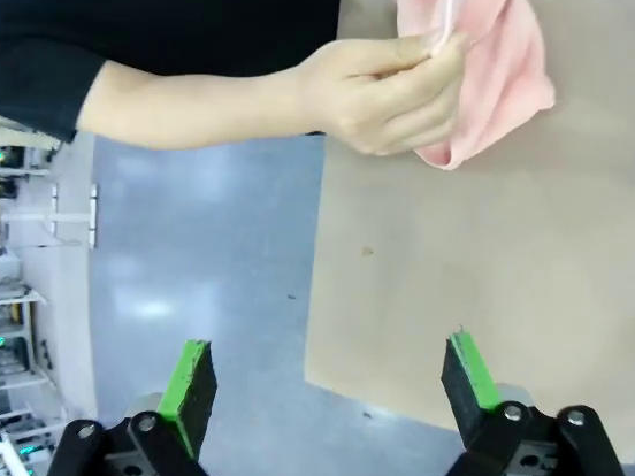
The distance of the point at (119, 323) from the towel at (499, 45) is about 117.1 in.
Measured from the camera, the point at (387, 286) is 25.7 in away.
The range from the camera to the point at (112, 121) is 17.9 in.
The towel at (499, 45) lies at roughly 19.1 in from the camera.
Measured from the camera, the point at (512, 37) is 18.8 in away.
The point at (119, 323) is at a depth of 109.0 in.
The distance from the camera to the point at (249, 440) minus the distance to the point at (365, 299) comes out to 54.5 in.
